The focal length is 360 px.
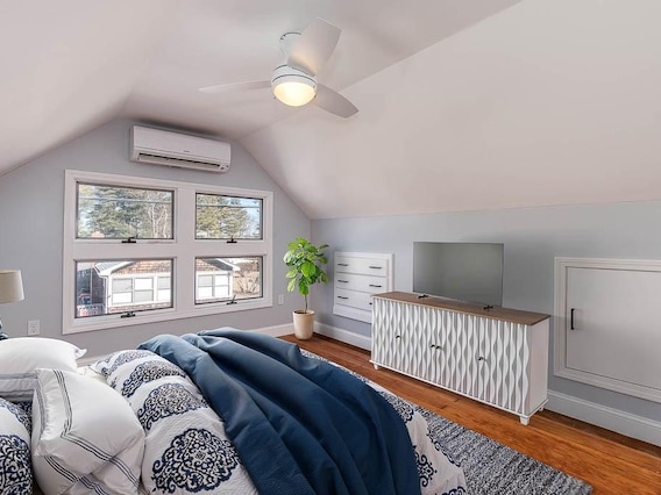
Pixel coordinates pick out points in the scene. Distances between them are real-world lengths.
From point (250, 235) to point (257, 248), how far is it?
0.65 ft

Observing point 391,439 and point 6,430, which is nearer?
point 6,430

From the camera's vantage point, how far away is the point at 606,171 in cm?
239

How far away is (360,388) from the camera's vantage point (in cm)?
139

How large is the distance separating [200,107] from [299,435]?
10.1 feet

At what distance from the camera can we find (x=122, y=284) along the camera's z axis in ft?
12.5

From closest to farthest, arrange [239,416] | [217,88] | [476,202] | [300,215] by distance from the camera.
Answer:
[239,416], [217,88], [476,202], [300,215]

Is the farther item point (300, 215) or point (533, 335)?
point (300, 215)

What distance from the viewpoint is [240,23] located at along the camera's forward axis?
204cm

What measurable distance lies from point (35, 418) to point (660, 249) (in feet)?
11.0

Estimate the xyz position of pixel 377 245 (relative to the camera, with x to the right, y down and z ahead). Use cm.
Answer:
(56, -2, 426)

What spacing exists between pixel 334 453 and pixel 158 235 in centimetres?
349

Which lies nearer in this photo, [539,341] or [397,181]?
[539,341]

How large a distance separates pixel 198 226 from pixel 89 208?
1067mm

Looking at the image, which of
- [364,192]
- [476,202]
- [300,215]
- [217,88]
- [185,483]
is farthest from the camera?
[300,215]

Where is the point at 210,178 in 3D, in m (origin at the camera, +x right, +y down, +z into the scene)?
(-1.39, -0.80, 4.22)

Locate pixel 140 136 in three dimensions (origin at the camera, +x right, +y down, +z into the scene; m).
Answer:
(-1.83, -1.07, 3.52)

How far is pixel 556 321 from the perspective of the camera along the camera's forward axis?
2813 mm

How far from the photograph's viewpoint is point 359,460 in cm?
119

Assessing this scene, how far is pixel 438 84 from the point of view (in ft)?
8.05

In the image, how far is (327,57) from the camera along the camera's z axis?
6.35 feet

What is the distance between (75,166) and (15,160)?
57cm

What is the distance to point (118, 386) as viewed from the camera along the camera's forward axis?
4.90ft
